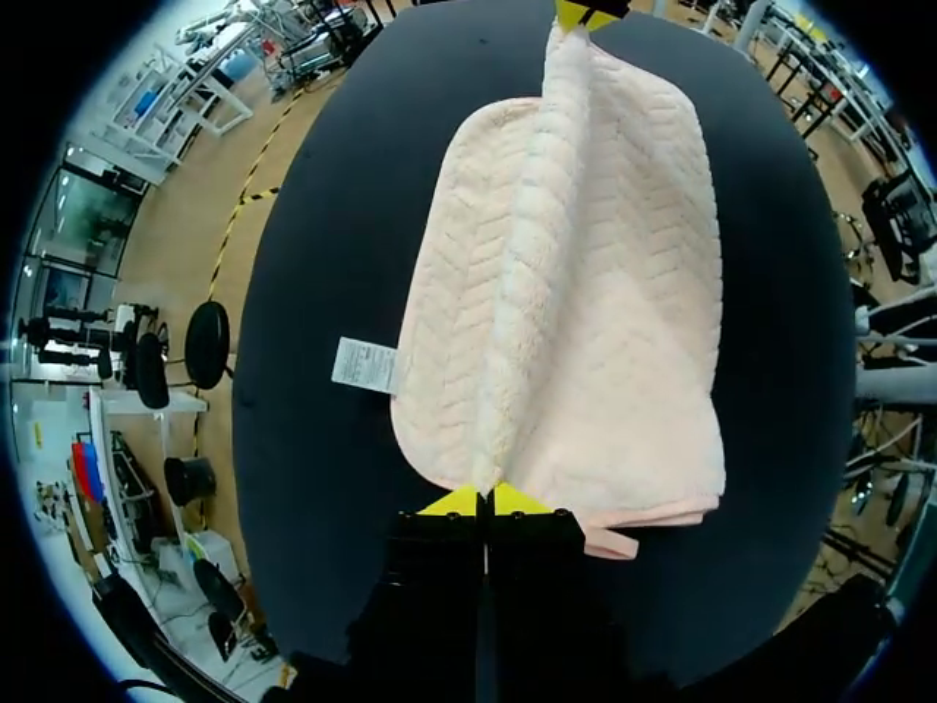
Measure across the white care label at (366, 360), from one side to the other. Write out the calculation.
Physical size ≈ 3.2 cm
Edge pixels: (361, 387), (370, 342)
Size in pixels = sqrt((370 - 361)^2 + (387 - 342)^2) = 46 px
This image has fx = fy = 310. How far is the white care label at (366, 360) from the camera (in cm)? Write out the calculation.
Distance = focal length * physical size / size in pixels = 310 * 3.2 / 46 = 21.6 cm
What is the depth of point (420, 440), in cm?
20.4
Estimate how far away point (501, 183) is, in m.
0.209
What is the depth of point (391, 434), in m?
0.215
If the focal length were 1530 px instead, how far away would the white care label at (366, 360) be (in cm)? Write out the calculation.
Distance = focal length * physical size / size in pixels = 1530 * 3.2 / 46 = 106.4 cm
